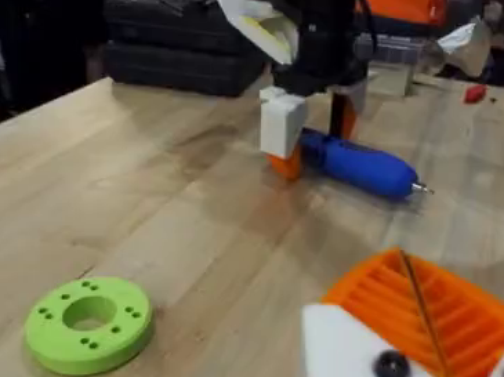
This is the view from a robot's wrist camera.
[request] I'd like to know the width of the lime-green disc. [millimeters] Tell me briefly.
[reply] Somewhere near 88 millimeters.
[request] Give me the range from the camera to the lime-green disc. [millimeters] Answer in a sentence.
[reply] That's 388 millimeters.
